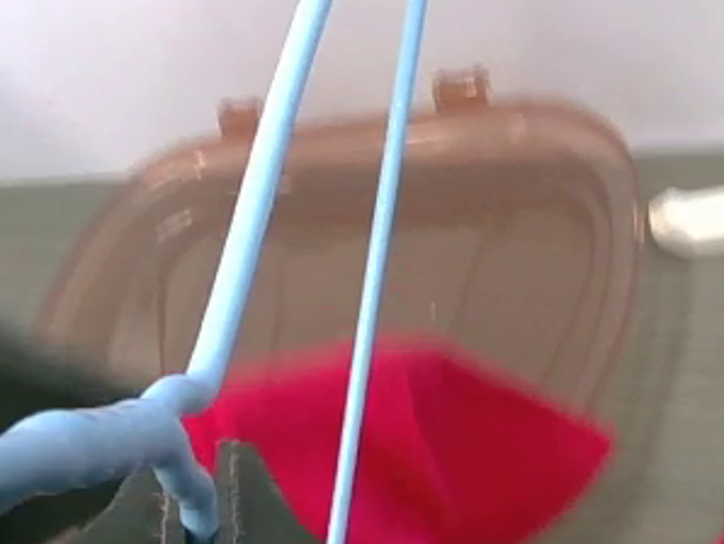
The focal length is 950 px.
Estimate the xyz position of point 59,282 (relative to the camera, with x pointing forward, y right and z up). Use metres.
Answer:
(0.725, -0.238, -0.008)

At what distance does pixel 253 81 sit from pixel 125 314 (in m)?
0.217

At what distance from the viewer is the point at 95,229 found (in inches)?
29.49

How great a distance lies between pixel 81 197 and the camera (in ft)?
3.138

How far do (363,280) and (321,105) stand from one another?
0.152 meters

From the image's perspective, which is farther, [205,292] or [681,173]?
[205,292]

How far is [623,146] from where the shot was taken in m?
0.590

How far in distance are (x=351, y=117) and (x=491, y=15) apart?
0.120 meters

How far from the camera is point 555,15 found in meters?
0.656

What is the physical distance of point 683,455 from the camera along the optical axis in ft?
1.885

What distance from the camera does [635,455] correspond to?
584mm

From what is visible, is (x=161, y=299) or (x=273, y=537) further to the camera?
(x=161, y=299)

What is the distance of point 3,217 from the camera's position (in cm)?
99.3

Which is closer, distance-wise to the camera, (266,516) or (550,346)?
(266,516)

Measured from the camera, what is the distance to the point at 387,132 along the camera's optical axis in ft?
2.293

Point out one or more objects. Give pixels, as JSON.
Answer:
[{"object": "hanger", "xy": [297, 83]}, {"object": "shirt", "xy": [465, 435]}]

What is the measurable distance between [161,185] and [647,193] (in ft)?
1.184

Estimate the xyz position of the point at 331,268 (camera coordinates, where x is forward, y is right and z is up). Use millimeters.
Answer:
(755, -26, 2)
